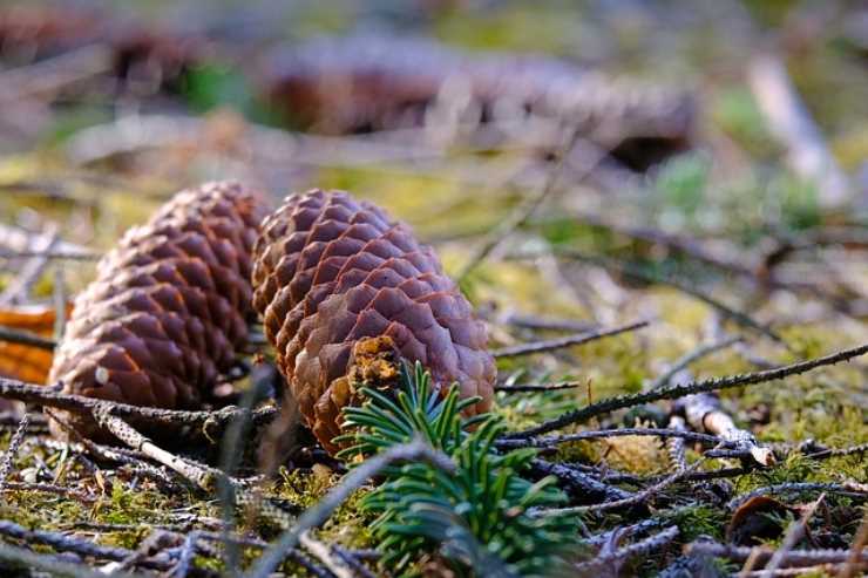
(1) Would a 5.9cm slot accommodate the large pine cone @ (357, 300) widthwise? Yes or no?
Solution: Yes
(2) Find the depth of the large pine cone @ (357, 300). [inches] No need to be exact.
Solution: I'd say 12in.
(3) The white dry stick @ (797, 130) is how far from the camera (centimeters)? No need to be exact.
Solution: 59cm, roughly.
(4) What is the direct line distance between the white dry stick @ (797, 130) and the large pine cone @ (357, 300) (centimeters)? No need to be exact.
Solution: Roughly 34cm in a straight line.
